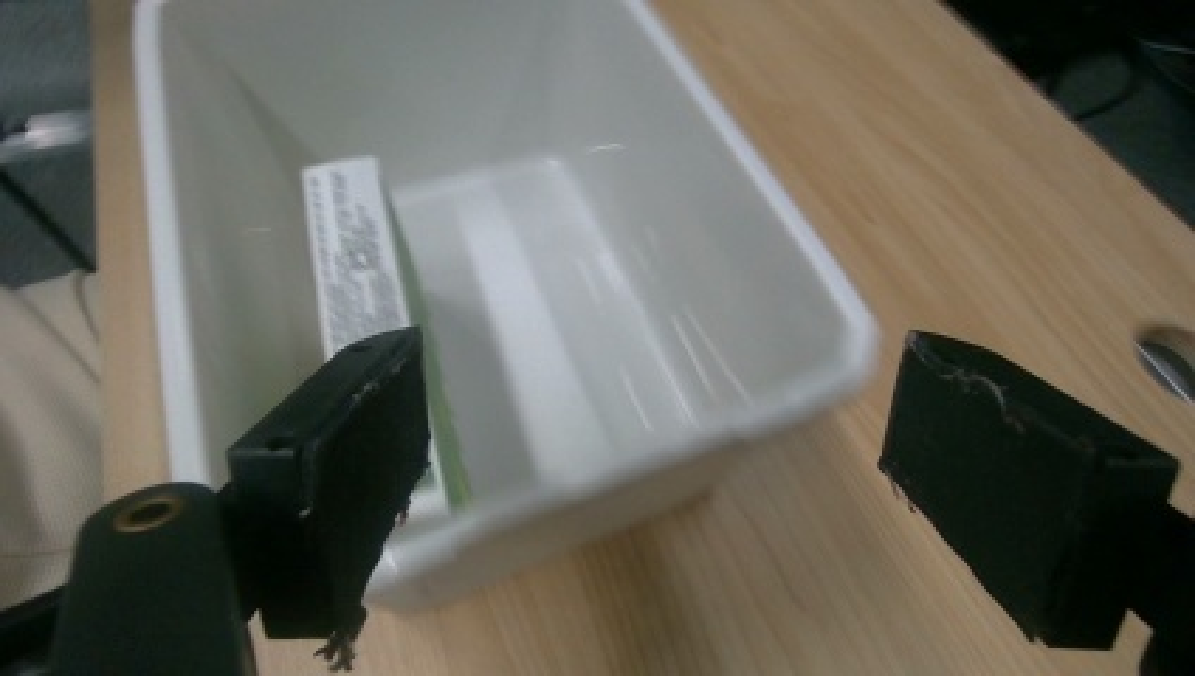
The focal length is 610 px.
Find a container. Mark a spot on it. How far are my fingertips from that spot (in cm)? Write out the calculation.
Where the fingertips would meet: pixel (644, 384), depth ≈ 11.2 cm
Container: pixel (641, 314), depth ≈ 31.8 cm
Forward = object depth - fingertip depth = 31.8 - 11.2 = 20.6 cm
Right of the fingertips ≈ 1.5 cm
Down from the fingertips ≈ -2.1 cm
Total distance = sqrt(forward^2 + right^2 + down^2) = sqrt(20.6^2 + 1.5^2 + (-2.1)^2) = 20.8 cm
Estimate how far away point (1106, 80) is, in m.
1.405
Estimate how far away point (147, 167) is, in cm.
18.8
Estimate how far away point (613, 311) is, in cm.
31.9
